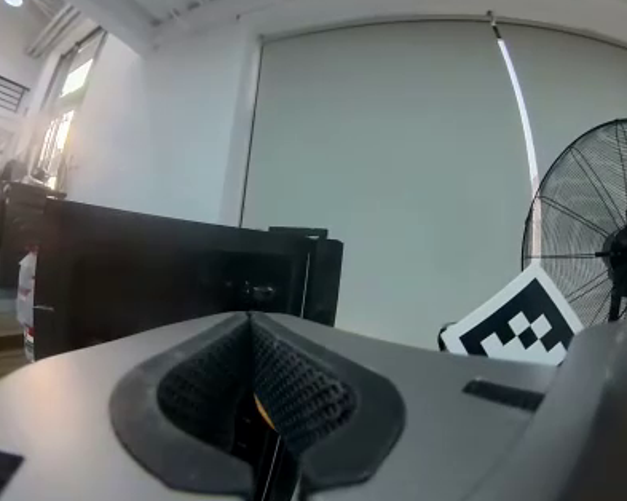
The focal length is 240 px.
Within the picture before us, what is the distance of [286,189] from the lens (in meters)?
1.556

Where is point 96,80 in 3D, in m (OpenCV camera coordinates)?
(-2.693, -2.109, 1.755)

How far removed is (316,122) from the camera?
150.3 cm

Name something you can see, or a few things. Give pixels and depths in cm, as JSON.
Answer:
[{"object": "fridge", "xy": [168, 268], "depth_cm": 26.2}]

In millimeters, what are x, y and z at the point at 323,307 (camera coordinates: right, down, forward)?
(17, 93, 410)

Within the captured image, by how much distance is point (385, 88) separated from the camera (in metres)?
1.411

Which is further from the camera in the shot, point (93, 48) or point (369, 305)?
point (93, 48)

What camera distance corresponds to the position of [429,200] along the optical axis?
4.608ft

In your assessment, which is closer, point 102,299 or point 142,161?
point 102,299

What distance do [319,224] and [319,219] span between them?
3.0cm

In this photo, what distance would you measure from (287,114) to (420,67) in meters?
0.992

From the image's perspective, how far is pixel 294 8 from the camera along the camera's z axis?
128.9 centimetres

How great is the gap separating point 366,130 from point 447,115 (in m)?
0.536

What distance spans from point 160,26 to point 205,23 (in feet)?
2.029

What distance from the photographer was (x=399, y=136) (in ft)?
4.642

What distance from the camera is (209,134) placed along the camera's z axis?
54.55 inches

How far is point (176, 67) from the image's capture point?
1.459m

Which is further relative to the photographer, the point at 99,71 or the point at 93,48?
the point at 93,48
